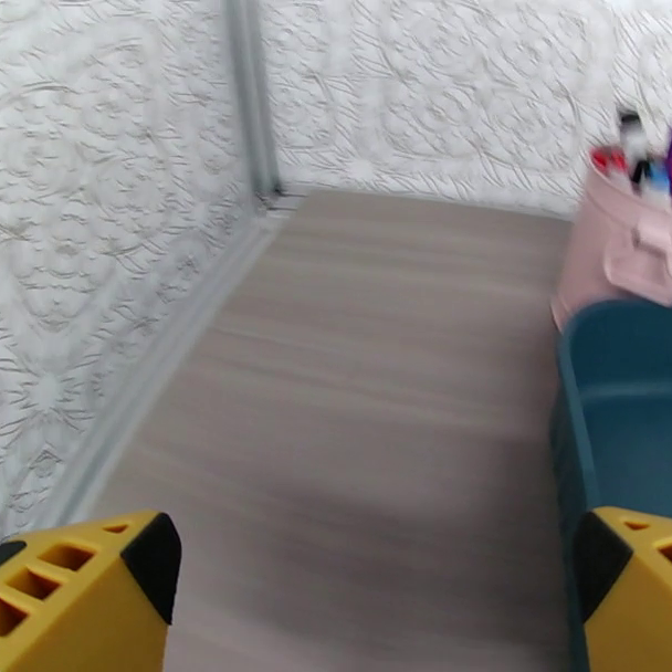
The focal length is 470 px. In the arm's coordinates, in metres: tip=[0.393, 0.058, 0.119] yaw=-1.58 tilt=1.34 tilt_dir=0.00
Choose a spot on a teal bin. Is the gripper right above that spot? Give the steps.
Teal bin: pixel (670, 416)
Going straight down, the gripper lands at: (369, 642)
Error right in the image ~ 0.187 m
Error up in the image ~ 0.104 m
Image right, in the arm's axes = (cos(yaw), sin(yaw)) = (cos(-1.58), sin(-1.58)) = (-0.009, -1.000)
Image up, in the arm's axes = (-sin(yaw), cos(yaw)) = (1.000, -0.009)
Move = error right * image right + error up * image up = 0.187 * (-0.009, -1.000) + 0.104 * (1.000, -0.009) = (0.102, -0.188) m
Goal = tip + move = (0.393, 0.058) + (0.102, -0.188) = (0.495, -0.130) m
Length of the move = sqrt(0.102**2 + (-0.188)**2) = 0.214 m
Lined up (within 0.02 m)? 0.214 >= 0.02, so no
